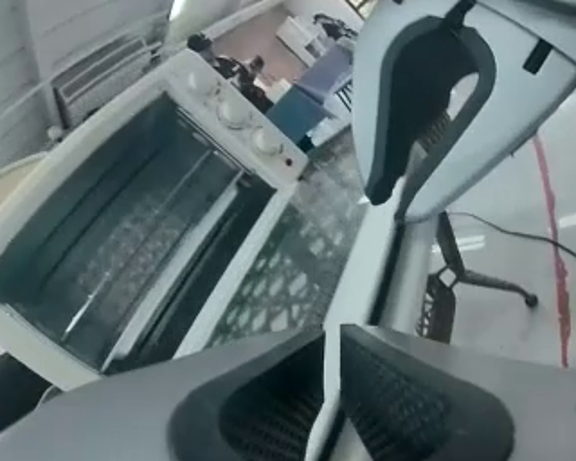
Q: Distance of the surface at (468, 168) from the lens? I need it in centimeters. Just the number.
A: 10.2
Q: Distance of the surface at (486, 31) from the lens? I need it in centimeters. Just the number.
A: 7.7
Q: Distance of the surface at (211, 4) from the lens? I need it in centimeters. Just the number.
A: 353.3
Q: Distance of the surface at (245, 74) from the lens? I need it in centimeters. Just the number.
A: 206.9
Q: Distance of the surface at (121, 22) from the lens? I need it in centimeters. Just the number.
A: 251.0
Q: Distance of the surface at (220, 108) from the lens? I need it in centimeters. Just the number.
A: 38.1
